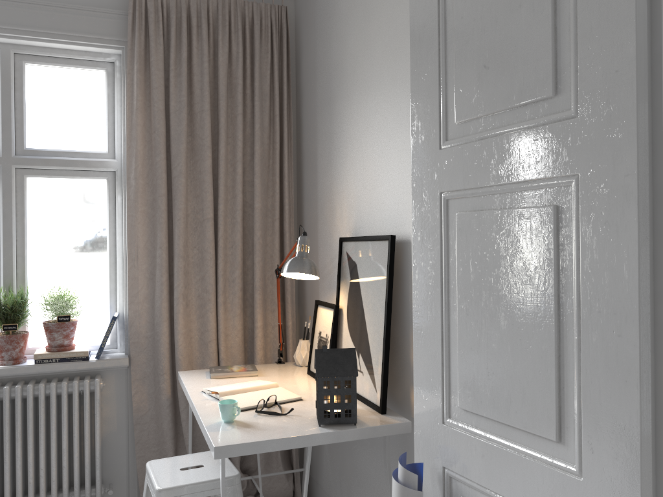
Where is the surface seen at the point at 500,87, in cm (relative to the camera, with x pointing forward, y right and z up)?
(132, 39, 36)

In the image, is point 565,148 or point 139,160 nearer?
point 565,148

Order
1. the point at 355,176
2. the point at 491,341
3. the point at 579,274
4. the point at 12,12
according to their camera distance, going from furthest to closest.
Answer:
the point at 12,12 > the point at 355,176 > the point at 491,341 > the point at 579,274

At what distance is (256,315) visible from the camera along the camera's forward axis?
291cm

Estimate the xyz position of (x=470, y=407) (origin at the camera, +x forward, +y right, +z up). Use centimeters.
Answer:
(141, 34, -40)

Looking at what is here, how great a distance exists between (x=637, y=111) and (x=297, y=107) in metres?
2.32

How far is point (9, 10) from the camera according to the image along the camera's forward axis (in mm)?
2678

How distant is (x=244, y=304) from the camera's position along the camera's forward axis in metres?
3.00

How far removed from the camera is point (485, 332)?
4.47 feet

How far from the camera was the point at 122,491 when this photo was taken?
2863 mm

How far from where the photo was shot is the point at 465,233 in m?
1.42

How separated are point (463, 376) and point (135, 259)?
6.22ft

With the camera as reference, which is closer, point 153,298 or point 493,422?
point 493,422

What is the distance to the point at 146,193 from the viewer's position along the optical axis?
2822 mm

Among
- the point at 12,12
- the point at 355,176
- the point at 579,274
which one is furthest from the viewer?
the point at 12,12

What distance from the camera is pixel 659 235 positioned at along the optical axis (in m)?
1.05

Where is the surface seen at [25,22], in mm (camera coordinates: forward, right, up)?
(2702, -1439, 1055)

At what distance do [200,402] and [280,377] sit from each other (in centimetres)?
48

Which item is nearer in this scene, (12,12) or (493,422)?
(493,422)

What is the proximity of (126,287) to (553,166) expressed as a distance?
2278 millimetres

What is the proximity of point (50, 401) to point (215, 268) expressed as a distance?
1.00 metres

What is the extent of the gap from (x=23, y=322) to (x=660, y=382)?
265 cm

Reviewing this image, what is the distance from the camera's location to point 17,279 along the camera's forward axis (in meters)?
2.79
